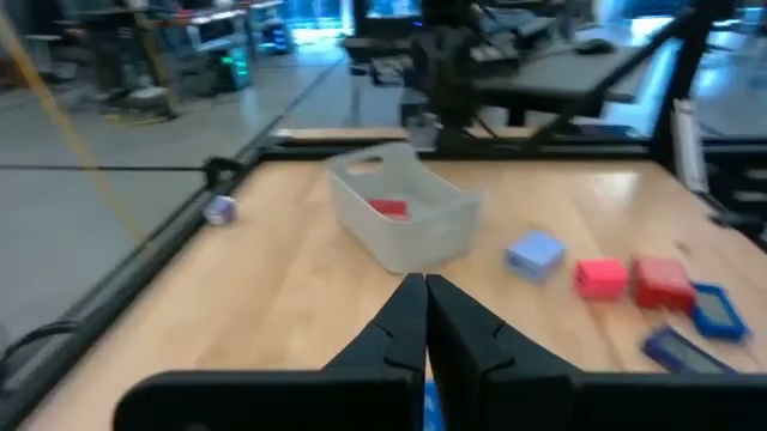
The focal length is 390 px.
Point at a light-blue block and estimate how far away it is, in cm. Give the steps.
Location: (536, 252)
Edge pixels: (520, 241), (552, 270)
Size in the image = sqrt((552 - 520)**2 + (270 - 241)**2) = 43 px
Real size ~ 4.7 cm
Depth = focal length * real size / size in the image = 390 * 4.7 / 43 = 42.6 cm
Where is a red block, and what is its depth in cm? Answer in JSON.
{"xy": [664, 287], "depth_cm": 37.9}
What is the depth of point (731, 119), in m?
2.672
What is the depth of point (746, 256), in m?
0.455
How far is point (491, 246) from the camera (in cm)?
49.7
